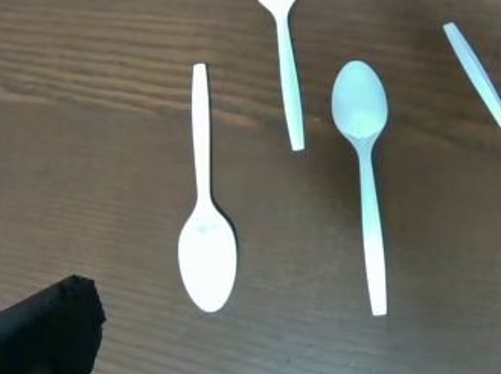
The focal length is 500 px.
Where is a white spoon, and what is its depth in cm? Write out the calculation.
Position in the image: (206, 245)
Edge pixels: (207, 82), (207, 310)
Size in the image = 310 - 82 = 228 px
Physical size: about 15.5 cm
Depth = focal length * physical size / size in the image = 500 * 15.5 / 228 = 34.0 cm
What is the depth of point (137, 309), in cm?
31.0
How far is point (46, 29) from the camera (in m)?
0.39
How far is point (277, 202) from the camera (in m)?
0.32
